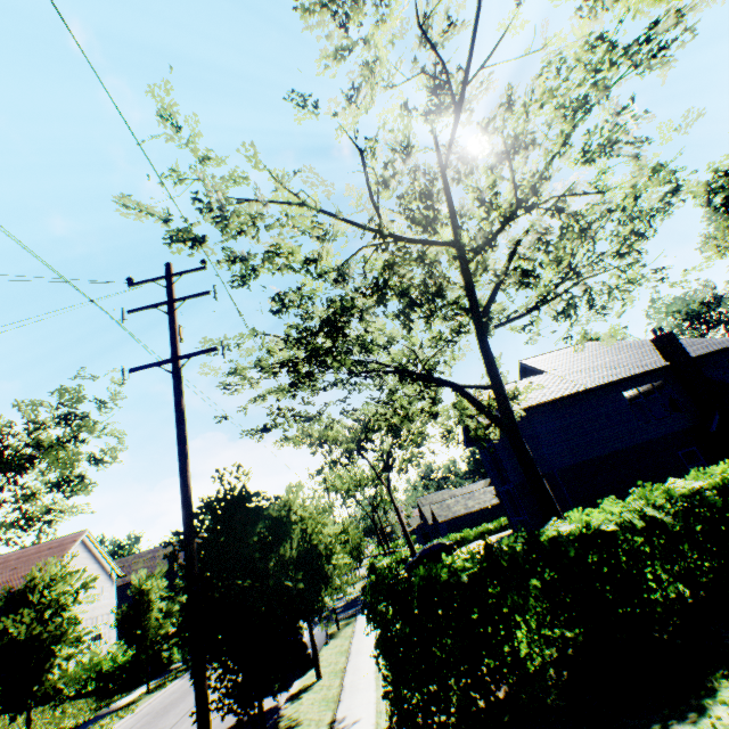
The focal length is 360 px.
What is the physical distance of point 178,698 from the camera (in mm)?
17719

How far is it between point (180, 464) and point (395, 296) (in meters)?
7.81

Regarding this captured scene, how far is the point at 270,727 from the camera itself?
10.9m

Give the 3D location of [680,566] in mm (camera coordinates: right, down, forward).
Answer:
(8408, 5378, 9695)

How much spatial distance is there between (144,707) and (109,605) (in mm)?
25461

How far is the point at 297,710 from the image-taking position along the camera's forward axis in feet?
37.8

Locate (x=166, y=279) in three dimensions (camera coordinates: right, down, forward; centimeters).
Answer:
(-522, -224, 962)

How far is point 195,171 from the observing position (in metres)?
7.93

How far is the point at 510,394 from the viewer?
42.3 ft

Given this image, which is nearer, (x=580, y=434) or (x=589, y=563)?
(x=589, y=563)

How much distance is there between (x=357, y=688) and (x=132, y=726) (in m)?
11.8

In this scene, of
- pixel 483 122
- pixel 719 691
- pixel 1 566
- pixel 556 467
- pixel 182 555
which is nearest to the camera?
pixel 719 691

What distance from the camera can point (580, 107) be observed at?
6.64 m

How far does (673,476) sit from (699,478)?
469 inches

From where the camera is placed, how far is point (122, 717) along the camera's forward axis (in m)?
17.0

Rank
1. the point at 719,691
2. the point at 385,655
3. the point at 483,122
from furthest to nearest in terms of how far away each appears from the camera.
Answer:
the point at 483,122
the point at 385,655
the point at 719,691

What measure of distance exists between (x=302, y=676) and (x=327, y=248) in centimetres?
1652

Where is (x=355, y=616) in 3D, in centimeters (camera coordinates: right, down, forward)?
(-54, 1591, 2298)

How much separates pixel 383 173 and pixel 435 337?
6644 millimetres

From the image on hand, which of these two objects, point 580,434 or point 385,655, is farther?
point 580,434

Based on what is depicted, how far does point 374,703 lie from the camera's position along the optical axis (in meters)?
10.3

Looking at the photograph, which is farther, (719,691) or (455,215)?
(455,215)

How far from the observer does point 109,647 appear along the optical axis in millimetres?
35469
